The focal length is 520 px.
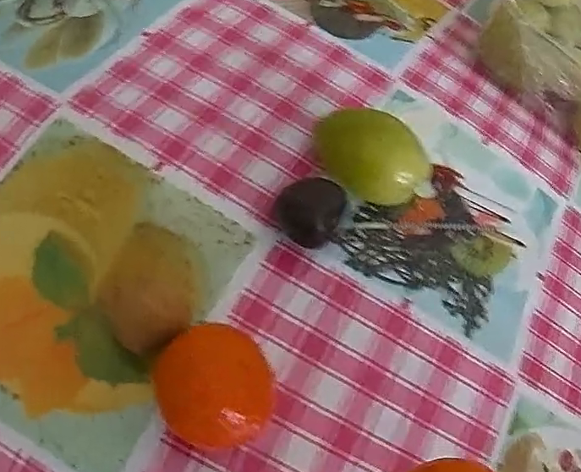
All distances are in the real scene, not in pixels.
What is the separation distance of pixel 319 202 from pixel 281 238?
25 millimetres

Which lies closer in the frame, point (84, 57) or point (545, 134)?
point (84, 57)

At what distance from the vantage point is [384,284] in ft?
0.729

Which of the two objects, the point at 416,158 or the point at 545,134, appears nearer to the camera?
the point at 416,158

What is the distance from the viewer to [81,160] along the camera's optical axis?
21.7 centimetres

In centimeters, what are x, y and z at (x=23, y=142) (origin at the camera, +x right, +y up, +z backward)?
(-12.4, 4.9, -21.4)

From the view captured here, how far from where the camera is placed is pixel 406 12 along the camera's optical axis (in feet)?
1.087

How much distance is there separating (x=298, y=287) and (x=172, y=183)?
2.81 inches

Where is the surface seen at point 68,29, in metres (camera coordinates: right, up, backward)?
(-0.127, 0.117, -0.252)

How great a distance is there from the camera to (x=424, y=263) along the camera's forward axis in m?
0.233

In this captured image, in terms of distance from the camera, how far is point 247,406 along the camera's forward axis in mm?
155

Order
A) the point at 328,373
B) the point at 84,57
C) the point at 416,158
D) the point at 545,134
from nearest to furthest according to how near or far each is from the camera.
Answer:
the point at 328,373 < the point at 416,158 < the point at 84,57 < the point at 545,134

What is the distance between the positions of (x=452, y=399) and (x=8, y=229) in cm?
20.1

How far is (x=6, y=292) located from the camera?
0.182 m

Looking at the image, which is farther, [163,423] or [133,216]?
[133,216]

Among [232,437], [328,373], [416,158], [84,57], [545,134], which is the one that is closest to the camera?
[232,437]

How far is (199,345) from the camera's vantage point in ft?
0.516

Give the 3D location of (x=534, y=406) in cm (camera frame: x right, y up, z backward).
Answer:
(11.0, -7.6, -20.9)

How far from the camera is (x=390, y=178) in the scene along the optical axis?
0.219 m

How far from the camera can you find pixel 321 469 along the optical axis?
17.7 centimetres

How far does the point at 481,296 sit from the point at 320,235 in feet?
0.282

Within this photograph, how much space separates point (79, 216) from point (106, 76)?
8.0cm

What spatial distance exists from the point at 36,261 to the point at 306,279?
0.112m
